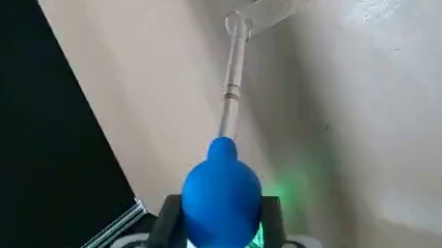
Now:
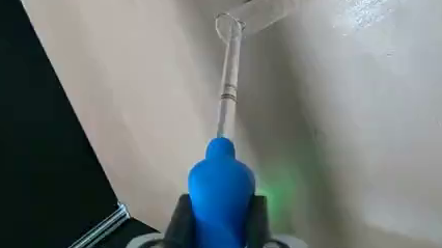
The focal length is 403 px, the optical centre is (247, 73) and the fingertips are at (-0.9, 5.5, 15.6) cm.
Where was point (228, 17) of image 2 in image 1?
[237, 15]
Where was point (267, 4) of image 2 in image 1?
[274, 2]
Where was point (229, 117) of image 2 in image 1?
[232, 117]
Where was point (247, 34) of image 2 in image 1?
[255, 32]
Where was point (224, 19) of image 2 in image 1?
[233, 17]
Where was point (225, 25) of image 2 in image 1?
[232, 24]
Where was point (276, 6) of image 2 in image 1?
[284, 4]
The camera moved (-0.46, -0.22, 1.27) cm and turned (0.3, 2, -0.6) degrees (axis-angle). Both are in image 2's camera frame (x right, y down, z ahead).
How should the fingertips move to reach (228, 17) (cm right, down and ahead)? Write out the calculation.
Same point in image 1: (237, 15)
Lens distortion: small
Corrected for the turn = (237, 15) rotated by (-0.3, -2, 0.6) degrees = (224, 17)
Disparity in x = 224 − 228 = -4 px, too small to triangulate
Depth by eye ≈ 34.5 cm
Right of the camera = (x − centre x) × depth / focal length = (228 − 247) × 34.5 / 403 = -1.6 cm
Down from the camera = (y − centre y) × depth / focal length = (17 − 73) × 34.5 / 403 = -4.8 cm
From the fingertips = (right, down, depth) − fingertips = (-1.6, -4.8, 34.5) − (-0.9, 5.5, 15.6) = (-0.7, -10.3, 18.9) cm
Between the fingers? no
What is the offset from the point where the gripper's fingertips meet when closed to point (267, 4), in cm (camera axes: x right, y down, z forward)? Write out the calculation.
Same point in image 1: (274, 2)
Lens distortion: small
Corrected for the turn = (274, 2) rotated by (-0.3, -2, 0.6) degrees = (261, 5)
Disparity in x = 261 − 267 = -6 px, too small to triangulate
Depth by eye ≈ 35.9 cm
Right of the camera = (x − centre x) × depth / focal length = (267 − 247) × 35.9 / 403 = 1.8 cm
Down from the camera = (y − centre y) × depth / focal length = (4 − 73) × 35.9 / 403 = -6.1 cm
From the fingertips = (right, down, depth) − fingertips = (1.8, -6.1, 35.9) − (-0.9, 5.5, 15.6) = (2.7, -11.6, 20.3) cm
Between the fingers? no
